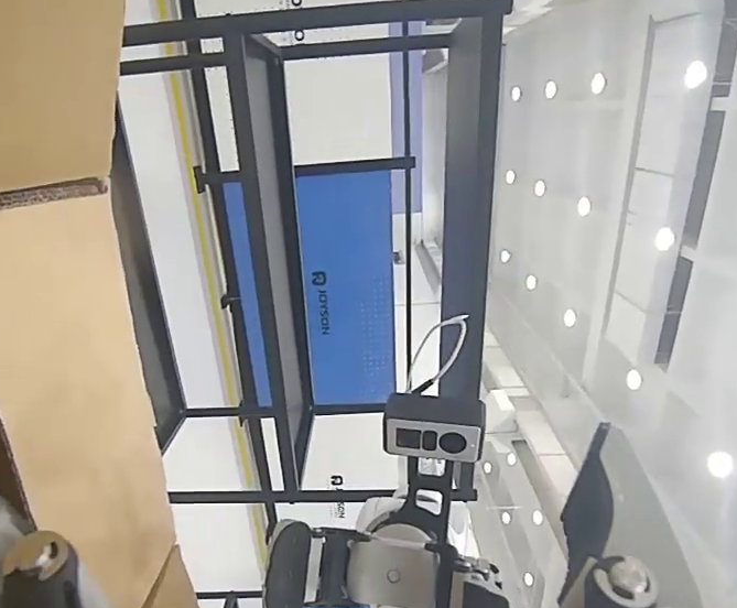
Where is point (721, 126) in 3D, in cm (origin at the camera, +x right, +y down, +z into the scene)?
(308.5, -154.6, 500.3)

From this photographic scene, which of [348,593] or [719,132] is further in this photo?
[719,132]

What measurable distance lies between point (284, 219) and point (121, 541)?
2.960 feet

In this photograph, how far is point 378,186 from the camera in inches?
117.85

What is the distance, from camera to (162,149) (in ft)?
9.132

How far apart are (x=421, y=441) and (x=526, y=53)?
703.0cm

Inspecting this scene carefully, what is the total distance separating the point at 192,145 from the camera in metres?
3.068

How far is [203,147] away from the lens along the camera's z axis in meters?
3.024

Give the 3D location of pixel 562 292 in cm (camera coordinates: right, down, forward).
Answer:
(229.8, -12.6, 650.4)

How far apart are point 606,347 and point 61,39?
643.2 cm

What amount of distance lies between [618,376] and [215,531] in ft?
15.757

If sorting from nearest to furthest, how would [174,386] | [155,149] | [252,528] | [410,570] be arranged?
[410,570]
[174,386]
[155,149]
[252,528]

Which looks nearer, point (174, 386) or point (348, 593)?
point (348, 593)

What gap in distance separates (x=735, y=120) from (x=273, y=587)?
585.5 cm

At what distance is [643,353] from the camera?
220.37 inches

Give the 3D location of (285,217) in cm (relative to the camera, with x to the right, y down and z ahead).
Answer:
(-17.1, -17.5, 113.1)

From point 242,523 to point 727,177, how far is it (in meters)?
4.984

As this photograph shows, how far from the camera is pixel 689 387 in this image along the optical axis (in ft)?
17.224

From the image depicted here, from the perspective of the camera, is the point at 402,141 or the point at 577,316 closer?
the point at 402,141

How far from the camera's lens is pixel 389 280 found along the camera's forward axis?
313.0 cm

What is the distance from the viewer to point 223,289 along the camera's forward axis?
3.221 meters

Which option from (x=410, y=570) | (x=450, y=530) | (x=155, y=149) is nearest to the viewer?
(x=410, y=570)

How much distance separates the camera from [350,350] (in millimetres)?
3262
